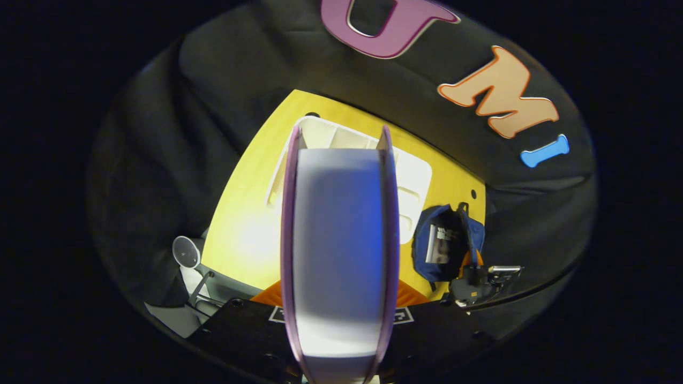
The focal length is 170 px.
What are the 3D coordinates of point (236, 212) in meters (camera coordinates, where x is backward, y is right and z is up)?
(-0.431, -0.307, -0.069)

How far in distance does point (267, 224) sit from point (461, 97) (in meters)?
0.66

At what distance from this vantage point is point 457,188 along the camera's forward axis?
2.193ft

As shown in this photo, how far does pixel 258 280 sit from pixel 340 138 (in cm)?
51.0

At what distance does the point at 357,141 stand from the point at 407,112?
0.25m

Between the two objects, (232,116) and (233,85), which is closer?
(233,85)

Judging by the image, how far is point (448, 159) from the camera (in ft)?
2.24

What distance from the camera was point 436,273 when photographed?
0.52m

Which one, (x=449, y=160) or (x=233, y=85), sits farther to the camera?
(x=449, y=160)

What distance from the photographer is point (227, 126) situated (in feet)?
1.87

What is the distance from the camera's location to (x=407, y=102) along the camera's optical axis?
41.5 cm

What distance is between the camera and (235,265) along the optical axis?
0.40 meters

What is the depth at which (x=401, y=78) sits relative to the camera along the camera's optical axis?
326 mm

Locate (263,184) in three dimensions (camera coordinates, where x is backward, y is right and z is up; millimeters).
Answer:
(-470, -231, 26)

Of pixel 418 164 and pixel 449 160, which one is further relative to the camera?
pixel 449 160

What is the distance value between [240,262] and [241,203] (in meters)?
0.20

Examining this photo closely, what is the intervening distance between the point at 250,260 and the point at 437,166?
803 millimetres

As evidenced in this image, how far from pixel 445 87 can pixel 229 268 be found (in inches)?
32.33

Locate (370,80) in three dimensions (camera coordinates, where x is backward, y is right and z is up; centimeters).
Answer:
(-37.3, 8.0, 35.0)

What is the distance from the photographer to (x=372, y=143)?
14.84 inches

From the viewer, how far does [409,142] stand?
0.64 meters
